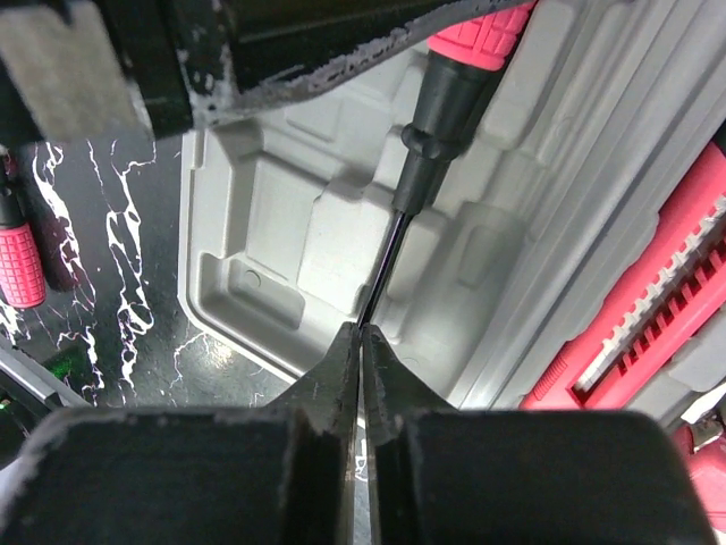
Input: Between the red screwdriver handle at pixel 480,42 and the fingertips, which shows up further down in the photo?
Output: The fingertips.
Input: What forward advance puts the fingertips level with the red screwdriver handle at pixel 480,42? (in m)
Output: 0.024 m.
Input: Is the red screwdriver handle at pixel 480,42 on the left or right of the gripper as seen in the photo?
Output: Right.
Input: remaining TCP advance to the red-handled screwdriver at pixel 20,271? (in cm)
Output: 9.1 cm.
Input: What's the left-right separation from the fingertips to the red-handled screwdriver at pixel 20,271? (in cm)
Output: Left by 20.5 cm.
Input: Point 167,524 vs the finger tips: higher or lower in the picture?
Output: Lower.
